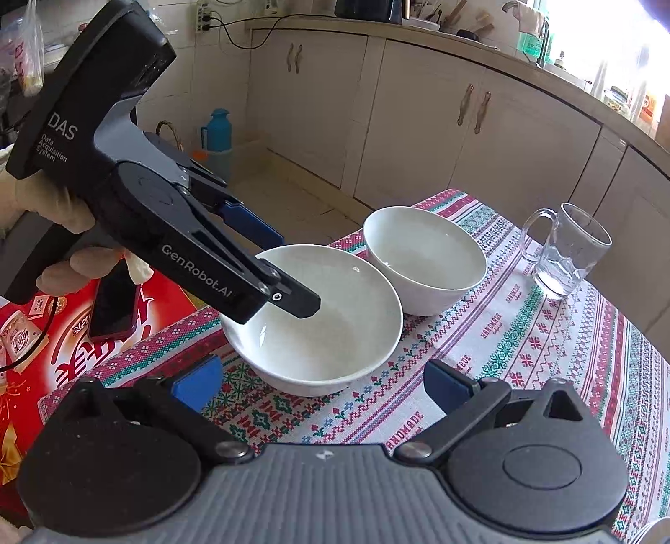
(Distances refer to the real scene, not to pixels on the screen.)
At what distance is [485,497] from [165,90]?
163.2 centimetres

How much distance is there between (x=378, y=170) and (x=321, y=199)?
0.37m

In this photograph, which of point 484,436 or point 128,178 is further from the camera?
point 128,178

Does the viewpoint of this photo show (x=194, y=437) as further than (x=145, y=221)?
No

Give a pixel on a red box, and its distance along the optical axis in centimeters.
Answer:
[63, 356], 30.5 centimeters

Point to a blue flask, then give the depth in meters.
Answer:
[218, 130], 1.286 meters

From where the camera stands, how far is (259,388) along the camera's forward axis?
201 millimetres

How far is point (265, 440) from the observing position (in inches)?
6.85

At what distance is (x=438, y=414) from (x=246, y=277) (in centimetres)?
16.2

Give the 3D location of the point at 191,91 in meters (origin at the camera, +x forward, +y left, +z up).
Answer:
(1.201, 0.646, 0.956)

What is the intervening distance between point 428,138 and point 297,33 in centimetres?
77.6

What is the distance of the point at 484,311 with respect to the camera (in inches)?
10.82

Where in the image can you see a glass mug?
(565, 251)

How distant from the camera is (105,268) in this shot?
13.7 centimetres

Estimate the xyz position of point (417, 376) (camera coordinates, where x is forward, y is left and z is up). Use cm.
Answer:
(21.9, -7.0, -6.6)

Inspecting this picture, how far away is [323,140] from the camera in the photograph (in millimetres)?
1252

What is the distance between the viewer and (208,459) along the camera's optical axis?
5.3cm

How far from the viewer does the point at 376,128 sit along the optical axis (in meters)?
1.03

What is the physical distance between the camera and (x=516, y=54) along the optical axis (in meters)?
0.81

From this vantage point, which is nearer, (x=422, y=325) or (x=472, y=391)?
(x=472, y=391)
